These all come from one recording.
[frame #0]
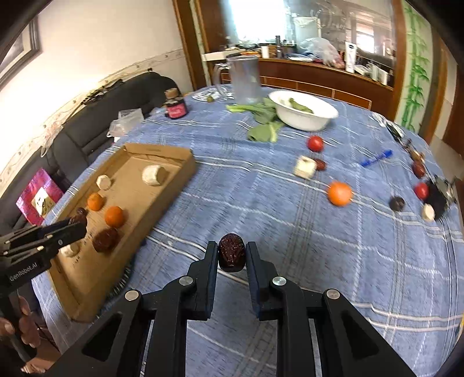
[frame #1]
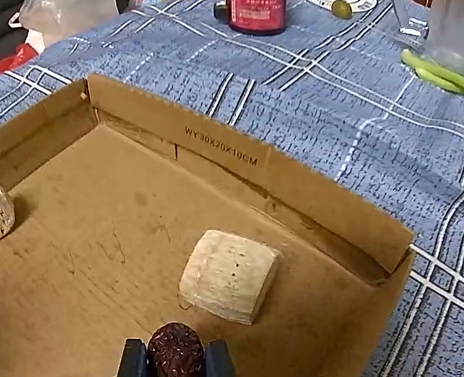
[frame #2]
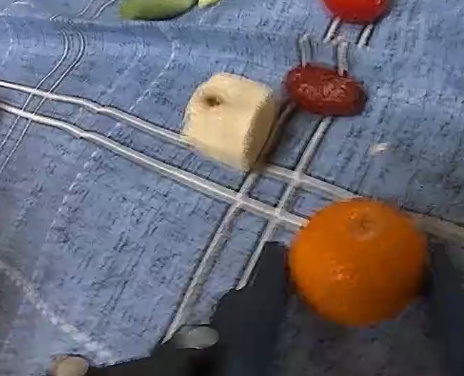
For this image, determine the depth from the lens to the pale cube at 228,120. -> 5.3in, roughly.
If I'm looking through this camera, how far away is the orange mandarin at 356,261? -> The depth is 3.9in.
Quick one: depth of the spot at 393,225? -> The spot at 393,225 sits about 4.1in away.
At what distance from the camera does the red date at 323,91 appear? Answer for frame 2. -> Around 5.9in.
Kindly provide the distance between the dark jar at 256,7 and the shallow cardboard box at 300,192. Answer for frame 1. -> 9.1in
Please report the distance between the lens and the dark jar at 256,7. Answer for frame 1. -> Estimated at 12.6in.
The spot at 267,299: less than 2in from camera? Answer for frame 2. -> no
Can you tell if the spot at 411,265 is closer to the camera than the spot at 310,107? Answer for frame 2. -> yes
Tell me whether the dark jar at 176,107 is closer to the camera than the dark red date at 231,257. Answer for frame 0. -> no
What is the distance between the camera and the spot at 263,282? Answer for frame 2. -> 4.0in.
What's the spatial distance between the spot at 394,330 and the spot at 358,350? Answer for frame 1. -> Somewhere around 1.7in.
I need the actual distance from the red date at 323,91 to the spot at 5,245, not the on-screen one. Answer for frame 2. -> Best guess: 6.2in.
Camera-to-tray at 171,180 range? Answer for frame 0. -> About 9.2in from the camera.
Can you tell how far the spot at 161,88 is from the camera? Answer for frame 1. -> 9.7in.
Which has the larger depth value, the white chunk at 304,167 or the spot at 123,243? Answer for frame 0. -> Looks like the white chunk at 304,167.
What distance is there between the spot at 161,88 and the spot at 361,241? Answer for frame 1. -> Best guess: 6.4in.
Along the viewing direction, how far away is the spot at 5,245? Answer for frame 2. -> 7.3in, roughly.
